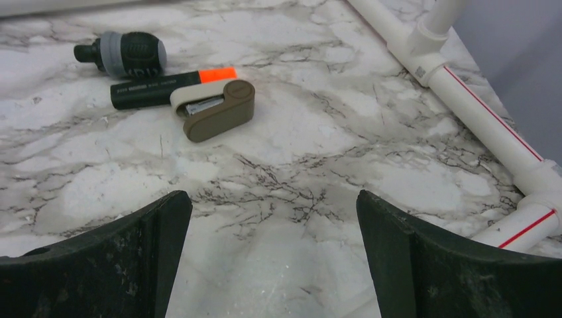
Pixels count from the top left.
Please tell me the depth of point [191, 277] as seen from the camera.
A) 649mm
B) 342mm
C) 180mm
C
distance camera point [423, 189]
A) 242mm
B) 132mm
A
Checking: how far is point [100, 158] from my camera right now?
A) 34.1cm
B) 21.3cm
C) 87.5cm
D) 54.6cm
B
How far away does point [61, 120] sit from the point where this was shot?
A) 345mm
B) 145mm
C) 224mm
C
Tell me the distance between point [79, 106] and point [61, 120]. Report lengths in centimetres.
1.7cm
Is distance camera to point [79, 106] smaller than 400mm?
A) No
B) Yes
B
